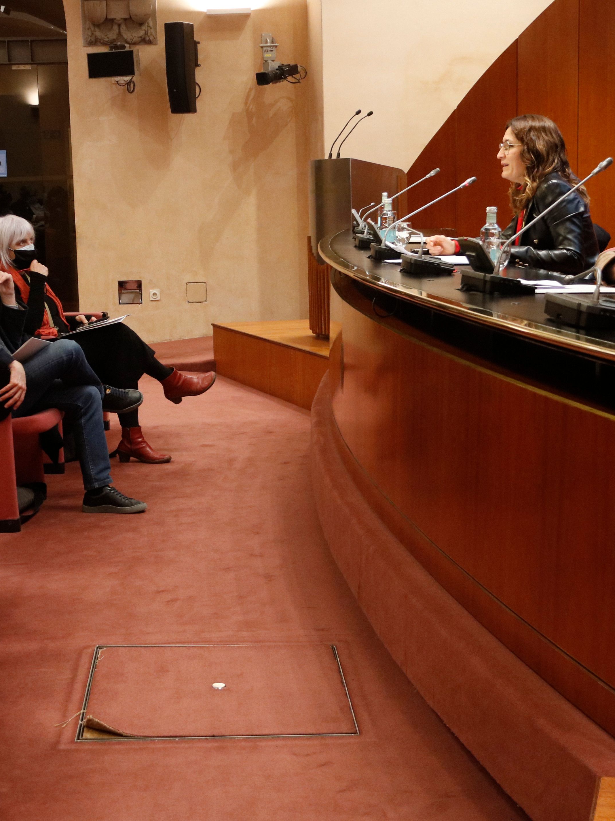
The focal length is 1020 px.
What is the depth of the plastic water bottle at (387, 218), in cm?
477.7
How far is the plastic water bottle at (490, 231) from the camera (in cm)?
344.1
